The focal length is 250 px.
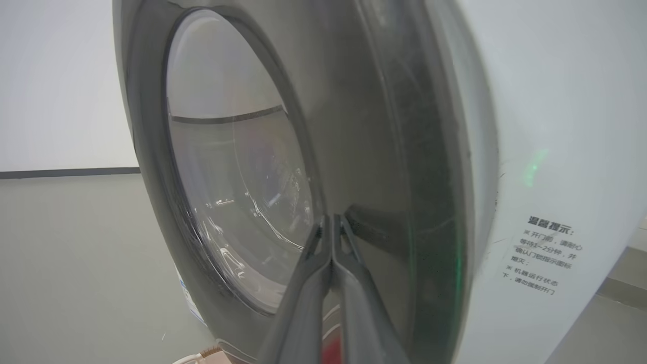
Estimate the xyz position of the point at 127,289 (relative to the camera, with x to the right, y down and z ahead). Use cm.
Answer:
(-56.7, 30.9, 69.3)

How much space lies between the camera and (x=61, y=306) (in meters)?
0.63

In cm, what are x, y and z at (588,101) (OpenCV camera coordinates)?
(11.7, -3.6, 10.2)

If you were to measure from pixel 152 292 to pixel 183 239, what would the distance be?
0.49 m

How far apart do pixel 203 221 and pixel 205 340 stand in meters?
0.39

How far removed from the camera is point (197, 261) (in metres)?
0.36

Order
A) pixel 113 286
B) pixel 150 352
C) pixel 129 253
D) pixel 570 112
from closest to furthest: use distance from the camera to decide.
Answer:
1. pixel 570 112
2. pixel 150 352
3. pixel 113 286
4. pixel 129 253

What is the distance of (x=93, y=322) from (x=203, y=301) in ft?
1.68

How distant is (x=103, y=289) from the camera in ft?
2.25

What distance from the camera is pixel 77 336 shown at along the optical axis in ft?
1.81

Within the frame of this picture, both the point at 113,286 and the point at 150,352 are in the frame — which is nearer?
the point at 150,352

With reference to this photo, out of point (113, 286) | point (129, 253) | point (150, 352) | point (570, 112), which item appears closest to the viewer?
point (570, 112)

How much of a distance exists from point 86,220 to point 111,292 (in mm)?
474

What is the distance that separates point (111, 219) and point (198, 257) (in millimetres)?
928

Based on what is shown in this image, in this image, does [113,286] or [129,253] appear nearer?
[113,286]

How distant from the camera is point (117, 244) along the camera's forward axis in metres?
0.86

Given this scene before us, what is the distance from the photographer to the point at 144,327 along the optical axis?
592mm

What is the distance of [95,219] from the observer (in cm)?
97.1

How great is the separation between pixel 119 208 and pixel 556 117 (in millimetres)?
1379

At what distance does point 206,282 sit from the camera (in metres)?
0.35

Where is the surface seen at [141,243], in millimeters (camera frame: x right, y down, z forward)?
(-662, 219, 878)

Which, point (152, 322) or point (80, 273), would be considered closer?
point (152, 322)

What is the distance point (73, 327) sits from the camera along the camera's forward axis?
0.57 m
